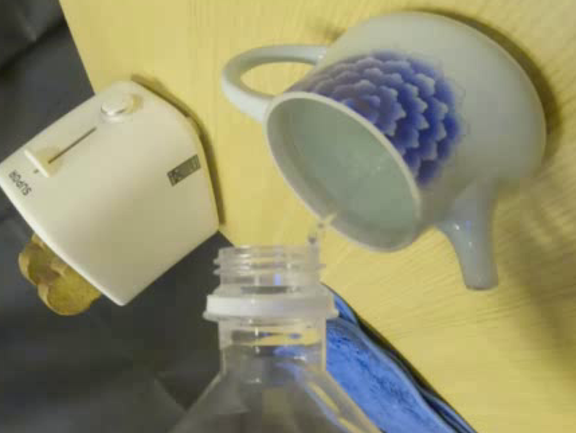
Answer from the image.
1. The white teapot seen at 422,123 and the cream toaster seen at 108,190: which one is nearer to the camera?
the white teapot
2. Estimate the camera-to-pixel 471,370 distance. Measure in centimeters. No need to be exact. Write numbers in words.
thirty centimetres
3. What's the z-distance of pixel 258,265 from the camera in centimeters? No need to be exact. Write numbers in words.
ten centimetres
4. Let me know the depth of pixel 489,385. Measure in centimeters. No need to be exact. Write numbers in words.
twenty-nine centimetres
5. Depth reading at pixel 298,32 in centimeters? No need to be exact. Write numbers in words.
twenty centimetres
